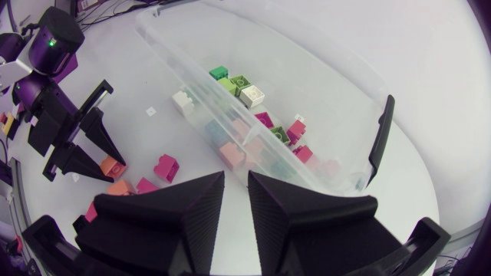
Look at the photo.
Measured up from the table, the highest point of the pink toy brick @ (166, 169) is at 3.2 cm.
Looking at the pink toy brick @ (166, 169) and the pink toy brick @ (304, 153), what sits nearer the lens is the pink toy brick @ (166, 169).
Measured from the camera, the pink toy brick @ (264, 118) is 28.7 cm away.
